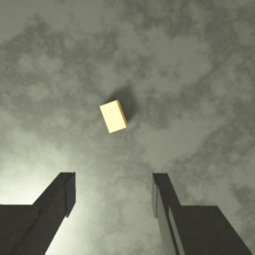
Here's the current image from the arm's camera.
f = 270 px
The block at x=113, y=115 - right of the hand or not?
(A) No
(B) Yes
A
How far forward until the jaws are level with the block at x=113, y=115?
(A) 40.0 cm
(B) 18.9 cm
B
